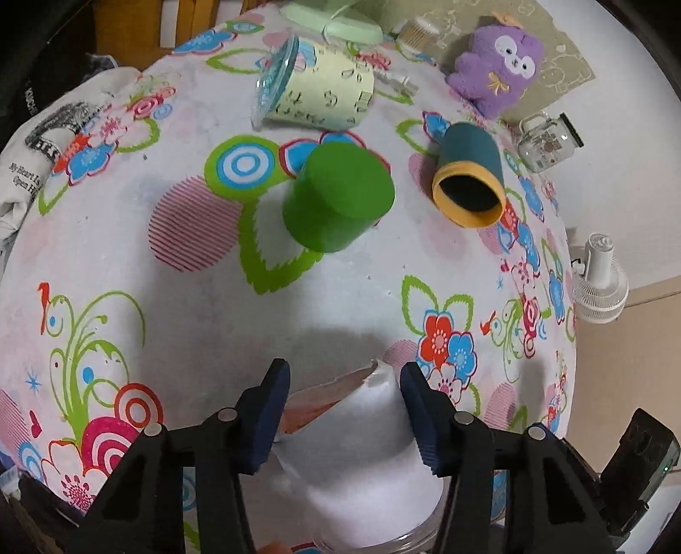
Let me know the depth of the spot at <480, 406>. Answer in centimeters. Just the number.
19.2
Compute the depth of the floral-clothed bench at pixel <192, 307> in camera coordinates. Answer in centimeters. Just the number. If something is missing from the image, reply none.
12.1
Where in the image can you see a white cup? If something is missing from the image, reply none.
<362, 469>
